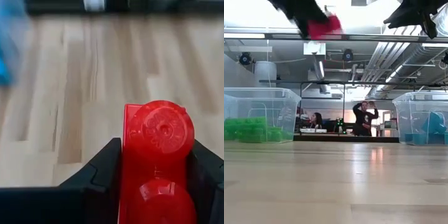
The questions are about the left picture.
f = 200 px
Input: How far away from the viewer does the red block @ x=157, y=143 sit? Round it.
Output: 8 centimeters
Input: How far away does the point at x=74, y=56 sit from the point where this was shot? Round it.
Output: 44 centimeters
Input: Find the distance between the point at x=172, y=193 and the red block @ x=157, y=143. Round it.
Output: 2 centimeters
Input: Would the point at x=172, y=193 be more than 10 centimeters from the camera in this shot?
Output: No
